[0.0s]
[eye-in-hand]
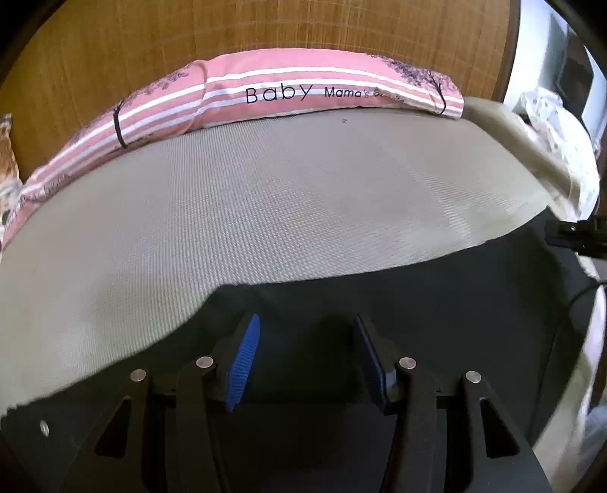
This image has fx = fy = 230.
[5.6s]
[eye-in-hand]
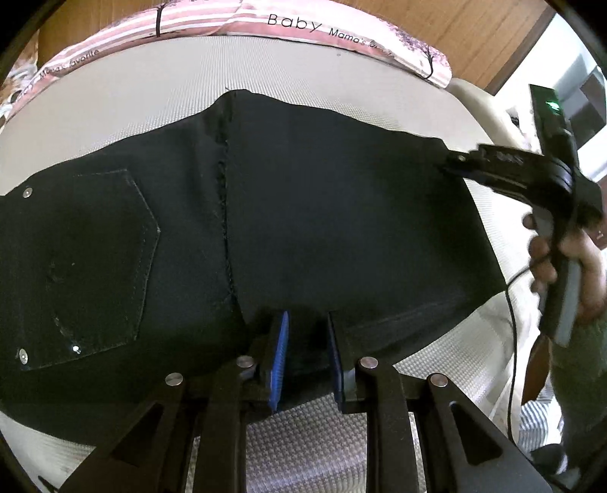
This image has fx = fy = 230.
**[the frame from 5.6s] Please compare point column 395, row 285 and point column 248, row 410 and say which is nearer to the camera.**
point column 248, row 410

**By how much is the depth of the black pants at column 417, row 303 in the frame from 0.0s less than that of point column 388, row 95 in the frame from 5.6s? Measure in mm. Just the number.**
156

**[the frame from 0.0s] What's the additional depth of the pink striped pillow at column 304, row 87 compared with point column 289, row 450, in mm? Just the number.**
178

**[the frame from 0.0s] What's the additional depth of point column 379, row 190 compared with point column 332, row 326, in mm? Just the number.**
93

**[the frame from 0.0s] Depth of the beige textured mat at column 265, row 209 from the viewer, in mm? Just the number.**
199

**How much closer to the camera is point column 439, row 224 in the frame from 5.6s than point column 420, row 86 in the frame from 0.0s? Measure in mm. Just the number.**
138

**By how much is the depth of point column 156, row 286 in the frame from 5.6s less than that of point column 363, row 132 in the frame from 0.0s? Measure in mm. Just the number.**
182

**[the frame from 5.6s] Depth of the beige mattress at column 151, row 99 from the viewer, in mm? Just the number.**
167

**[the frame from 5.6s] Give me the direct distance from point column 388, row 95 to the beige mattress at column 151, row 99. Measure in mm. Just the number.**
337

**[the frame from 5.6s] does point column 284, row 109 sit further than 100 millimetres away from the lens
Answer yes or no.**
yes

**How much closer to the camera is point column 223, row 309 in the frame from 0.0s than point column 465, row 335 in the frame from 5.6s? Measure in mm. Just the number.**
36

